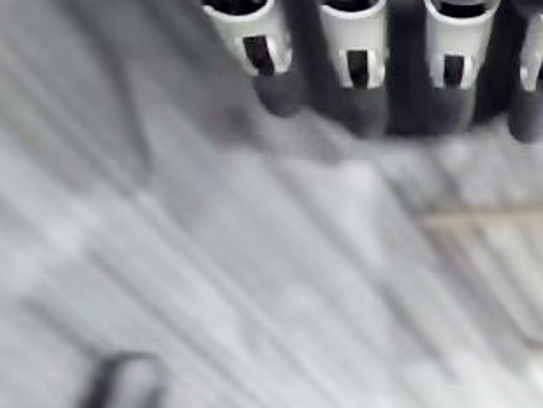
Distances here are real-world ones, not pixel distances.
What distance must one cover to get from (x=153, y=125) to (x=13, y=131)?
127mm

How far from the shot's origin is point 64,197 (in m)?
0.60

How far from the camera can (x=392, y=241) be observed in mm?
746

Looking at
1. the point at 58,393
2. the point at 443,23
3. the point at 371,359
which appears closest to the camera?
the point at 443,23

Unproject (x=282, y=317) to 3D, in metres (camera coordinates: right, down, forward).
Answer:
(0.014, 0.144, 0.678)

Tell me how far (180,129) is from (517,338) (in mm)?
641

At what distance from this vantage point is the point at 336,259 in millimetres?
711

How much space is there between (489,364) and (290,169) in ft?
1.55

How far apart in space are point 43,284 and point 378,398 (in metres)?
0.44

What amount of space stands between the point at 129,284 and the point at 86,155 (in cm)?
13.9

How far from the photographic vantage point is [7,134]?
1.932 feet

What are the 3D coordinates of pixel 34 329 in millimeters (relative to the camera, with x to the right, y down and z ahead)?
(-229, 128, 585)

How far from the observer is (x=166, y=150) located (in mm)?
640

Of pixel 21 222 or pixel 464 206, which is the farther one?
pixel 464 206

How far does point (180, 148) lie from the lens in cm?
64.4

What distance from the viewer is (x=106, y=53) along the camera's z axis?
625mm

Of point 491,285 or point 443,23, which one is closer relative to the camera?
point 443,23

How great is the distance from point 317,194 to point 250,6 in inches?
23.97

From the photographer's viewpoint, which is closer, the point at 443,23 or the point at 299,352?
the point at 443,23

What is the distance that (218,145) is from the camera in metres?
0.66

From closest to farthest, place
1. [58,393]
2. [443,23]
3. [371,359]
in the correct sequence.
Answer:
1. [443,23]
2. [58,393]
3. [371,359]

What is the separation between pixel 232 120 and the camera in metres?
0.67

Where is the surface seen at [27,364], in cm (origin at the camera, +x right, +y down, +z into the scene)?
(-23.5, 16.2, 58.0)
